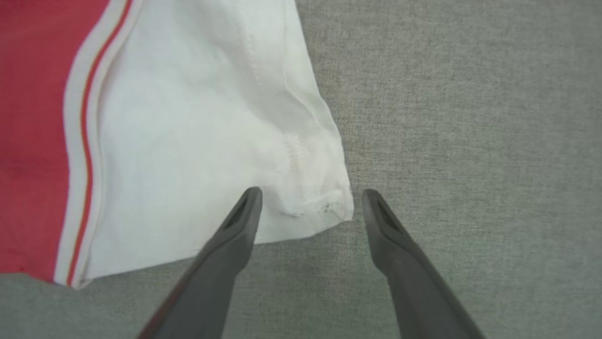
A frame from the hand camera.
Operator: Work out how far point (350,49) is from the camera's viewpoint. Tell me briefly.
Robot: Roughly 4.6 inches.
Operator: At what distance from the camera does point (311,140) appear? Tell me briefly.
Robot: Around 4.3 inches.
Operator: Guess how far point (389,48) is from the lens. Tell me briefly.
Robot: Roughly 4.6 inches from the viewpoint.
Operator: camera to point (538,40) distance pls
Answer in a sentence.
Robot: That's 4.6 inches.
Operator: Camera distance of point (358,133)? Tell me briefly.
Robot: Depth: 4.5 inches.
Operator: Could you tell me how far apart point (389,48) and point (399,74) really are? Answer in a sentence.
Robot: They're about 0.5 inches apart.
